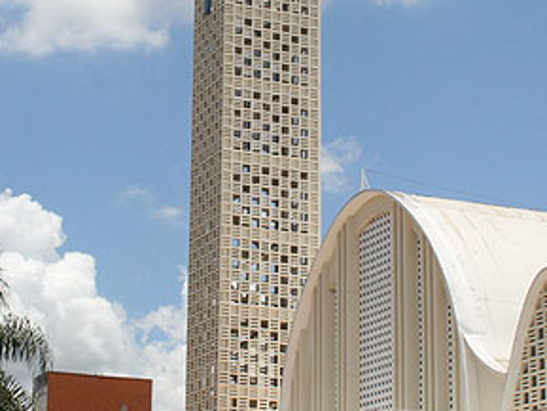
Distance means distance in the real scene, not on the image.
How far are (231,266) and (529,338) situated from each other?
22536 millimetres

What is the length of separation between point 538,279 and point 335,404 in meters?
12.0

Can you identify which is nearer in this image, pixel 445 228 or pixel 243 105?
pixel 445 228

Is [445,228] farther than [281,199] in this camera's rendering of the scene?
No

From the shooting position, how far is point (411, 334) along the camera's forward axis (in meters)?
41.0

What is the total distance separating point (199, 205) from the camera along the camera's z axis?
5952cm

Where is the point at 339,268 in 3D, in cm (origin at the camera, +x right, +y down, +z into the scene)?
(213, 200, 4613)

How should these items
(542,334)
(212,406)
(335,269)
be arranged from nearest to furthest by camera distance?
(542,334)
(335,269)
(212,406)

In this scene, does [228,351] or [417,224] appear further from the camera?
[228,351]

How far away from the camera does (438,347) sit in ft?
131

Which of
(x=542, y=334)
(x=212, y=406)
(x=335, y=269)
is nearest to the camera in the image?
(x=542, y=334)

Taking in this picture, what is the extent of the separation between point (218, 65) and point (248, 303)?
10198mm

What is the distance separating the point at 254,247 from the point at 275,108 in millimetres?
6050

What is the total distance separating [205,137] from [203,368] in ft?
31.8

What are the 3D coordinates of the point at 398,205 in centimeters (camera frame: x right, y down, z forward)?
(370, 0, 4247)

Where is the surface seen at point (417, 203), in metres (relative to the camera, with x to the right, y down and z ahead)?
(4.19, -0.06, 41.77)

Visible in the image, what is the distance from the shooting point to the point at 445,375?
3944 centimetres

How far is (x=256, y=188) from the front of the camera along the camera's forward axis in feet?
191

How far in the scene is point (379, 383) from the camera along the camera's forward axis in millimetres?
42950

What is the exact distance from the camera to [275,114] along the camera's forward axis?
5953 centimetres

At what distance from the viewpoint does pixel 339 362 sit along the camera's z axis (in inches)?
1788

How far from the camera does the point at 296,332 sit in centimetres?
4848

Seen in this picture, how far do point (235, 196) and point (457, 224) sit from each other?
17939 millimetres
